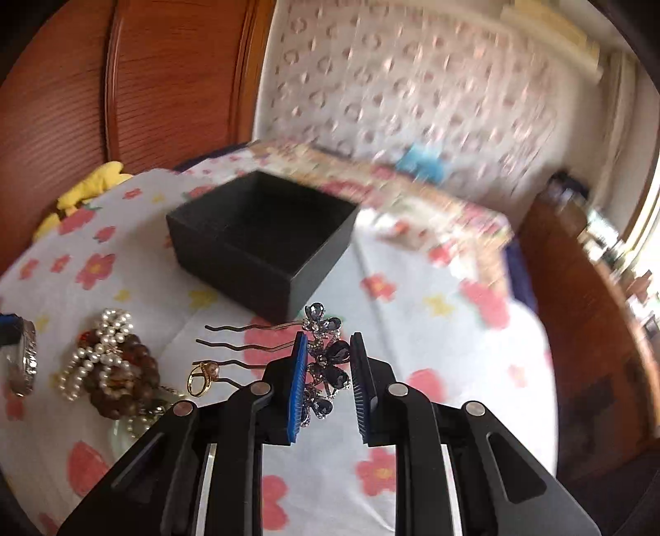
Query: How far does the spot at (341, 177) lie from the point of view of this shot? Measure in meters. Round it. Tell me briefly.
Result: About 1.1m.
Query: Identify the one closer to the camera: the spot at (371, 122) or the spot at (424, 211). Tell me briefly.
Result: Should be the spot at (424, 211).
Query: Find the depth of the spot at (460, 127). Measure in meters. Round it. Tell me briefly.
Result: Depth: 1.5m.
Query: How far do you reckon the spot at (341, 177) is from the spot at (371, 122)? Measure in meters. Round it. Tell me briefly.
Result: Approximately 0.9m.
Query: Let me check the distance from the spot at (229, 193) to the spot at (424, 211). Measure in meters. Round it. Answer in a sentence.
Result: I'd say 1.0m.
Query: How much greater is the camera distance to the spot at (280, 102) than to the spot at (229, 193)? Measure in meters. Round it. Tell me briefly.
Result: Approximately 1.5m.
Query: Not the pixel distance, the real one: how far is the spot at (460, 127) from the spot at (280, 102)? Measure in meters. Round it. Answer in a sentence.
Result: It comes to 1.5m.
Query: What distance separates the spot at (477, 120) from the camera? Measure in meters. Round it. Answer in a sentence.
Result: Its depth is about 1.4m.
